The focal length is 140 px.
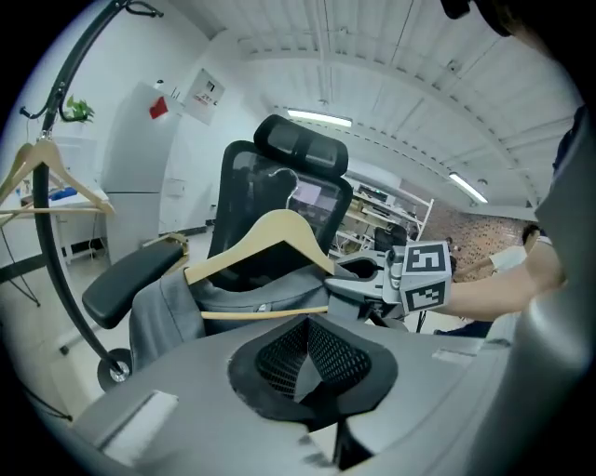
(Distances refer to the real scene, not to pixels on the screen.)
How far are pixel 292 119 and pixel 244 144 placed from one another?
10.932 feet

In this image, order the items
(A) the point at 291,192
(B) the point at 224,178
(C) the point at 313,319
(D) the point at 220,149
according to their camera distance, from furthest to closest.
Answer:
1. (D) the point at 220,149
2. (A) the point at 291,192
3. (B) the point at 224,178
4. (C) the point at 313,319

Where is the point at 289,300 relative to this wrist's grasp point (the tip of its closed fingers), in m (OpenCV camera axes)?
(-0.025, 0.047, 0.108)

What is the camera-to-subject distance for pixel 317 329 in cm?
8.9

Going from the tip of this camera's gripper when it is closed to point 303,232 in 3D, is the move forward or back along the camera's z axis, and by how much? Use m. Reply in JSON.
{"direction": "forward", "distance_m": 0.092}

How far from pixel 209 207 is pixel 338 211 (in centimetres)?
230.5

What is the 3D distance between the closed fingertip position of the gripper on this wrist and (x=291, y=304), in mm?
123

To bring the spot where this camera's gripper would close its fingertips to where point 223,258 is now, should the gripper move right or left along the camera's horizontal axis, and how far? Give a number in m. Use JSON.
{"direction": "left", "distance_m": 0.113}

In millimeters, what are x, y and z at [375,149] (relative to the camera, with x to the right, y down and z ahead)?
(1744, -2082, 2664)

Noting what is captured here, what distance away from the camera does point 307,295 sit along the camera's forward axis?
0.229m

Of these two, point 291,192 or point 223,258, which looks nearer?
point 223,258

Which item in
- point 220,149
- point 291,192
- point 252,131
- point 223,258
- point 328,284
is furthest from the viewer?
point 252,131

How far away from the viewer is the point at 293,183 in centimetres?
49.7

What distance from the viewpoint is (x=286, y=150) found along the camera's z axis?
1.504 ft

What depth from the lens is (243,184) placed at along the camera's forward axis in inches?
17.27

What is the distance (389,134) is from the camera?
213.4 centimetres

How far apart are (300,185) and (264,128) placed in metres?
0.235

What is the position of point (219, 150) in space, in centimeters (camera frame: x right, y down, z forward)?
(-122.9, -137.6, 176.5)

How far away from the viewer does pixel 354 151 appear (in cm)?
290.2

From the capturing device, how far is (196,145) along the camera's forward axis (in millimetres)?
1352

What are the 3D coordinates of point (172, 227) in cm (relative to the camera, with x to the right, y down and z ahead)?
(-168.9, -16.5, 149.5)

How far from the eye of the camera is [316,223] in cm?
53.4

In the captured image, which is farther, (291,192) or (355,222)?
(355,222)

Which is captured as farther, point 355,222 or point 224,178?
point 355,222

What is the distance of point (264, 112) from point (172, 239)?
2.963 m

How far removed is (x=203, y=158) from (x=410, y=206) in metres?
4.123

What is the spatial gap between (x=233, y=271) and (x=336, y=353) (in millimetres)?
487
